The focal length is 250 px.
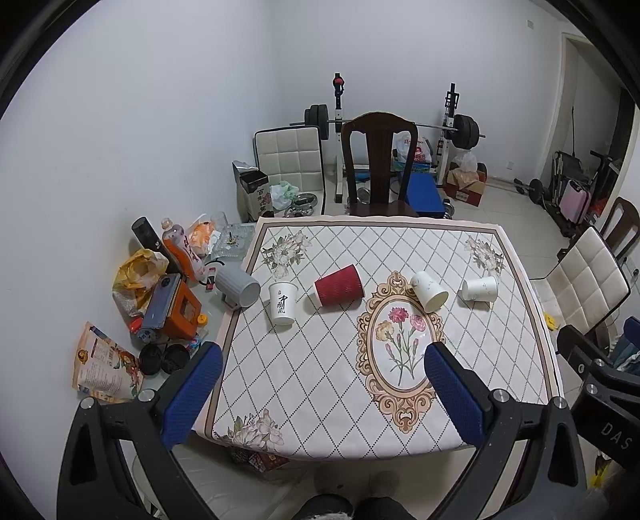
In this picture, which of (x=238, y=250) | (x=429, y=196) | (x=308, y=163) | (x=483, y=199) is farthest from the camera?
(x=483, y=199)

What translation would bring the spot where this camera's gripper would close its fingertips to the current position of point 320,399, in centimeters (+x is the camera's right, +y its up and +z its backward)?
(-0.2, -23.0, -33.2)

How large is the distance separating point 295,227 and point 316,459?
683 millimetres

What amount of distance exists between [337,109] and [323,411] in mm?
2066

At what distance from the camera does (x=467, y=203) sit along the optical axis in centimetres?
201.8

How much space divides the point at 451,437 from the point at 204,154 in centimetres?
121.4

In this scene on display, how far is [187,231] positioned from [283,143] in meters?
0.89

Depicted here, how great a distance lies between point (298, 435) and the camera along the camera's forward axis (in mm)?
413

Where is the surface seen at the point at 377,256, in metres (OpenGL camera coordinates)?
(0.163, 0.048, -0.703)

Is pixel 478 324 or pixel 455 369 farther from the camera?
pixel 478 324

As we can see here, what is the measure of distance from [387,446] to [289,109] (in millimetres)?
2444

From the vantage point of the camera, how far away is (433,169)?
6.894 ft

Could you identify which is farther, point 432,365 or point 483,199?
point 483,199

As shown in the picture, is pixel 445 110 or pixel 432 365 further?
pixel 445 110

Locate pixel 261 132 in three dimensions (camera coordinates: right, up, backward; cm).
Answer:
(-36.5, 84.4, -127.4)

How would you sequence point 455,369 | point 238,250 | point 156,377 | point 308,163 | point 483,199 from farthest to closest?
point 483,199
point 308,163
point 238,250
point 156,377
point 455,369

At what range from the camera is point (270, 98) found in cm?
144.8

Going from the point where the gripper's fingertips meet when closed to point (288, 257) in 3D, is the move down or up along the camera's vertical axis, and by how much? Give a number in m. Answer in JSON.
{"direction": "up", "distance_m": 0.082}

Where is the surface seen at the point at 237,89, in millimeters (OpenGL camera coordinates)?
(-445, 967, -967)

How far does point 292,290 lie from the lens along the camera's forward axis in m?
0.59

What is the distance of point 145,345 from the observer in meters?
0.57

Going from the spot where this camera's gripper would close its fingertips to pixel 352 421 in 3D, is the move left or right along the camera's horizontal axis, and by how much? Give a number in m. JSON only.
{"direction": "right", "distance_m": 0.063}

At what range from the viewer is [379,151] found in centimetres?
118.0

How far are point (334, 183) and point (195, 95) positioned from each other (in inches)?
69.03

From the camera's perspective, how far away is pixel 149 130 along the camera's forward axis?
0.51 meters

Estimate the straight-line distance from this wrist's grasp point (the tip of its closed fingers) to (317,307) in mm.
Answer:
484

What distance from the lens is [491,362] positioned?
0.46m
